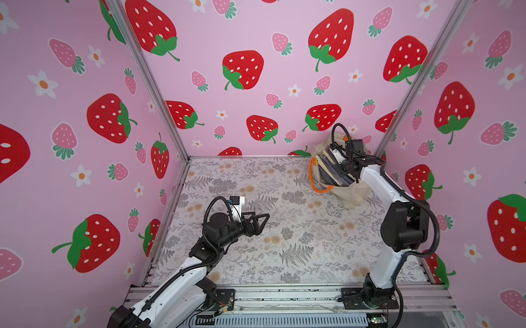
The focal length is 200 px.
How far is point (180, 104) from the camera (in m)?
0.99
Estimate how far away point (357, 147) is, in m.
0.73
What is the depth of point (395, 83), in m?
0.93
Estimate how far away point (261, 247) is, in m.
0.89
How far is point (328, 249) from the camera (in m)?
0.88
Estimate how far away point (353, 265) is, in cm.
83.8
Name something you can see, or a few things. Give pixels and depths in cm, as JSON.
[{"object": "aluminium front rail", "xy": [417, 307], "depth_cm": 74.5}]
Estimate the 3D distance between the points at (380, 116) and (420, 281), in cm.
78.9
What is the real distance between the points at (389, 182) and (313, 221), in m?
0.45
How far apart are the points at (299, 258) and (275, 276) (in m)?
0.13
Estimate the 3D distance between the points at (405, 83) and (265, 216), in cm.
88.3
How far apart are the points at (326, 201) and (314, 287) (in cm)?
41.7
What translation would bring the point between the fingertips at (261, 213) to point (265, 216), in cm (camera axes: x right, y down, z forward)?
1.8, -0.2, -5.1
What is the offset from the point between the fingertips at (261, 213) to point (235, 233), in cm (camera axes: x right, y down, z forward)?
-8.2, 4.9, -9.8
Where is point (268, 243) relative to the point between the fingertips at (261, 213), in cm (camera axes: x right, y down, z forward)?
2.5, 15.7, 12.6
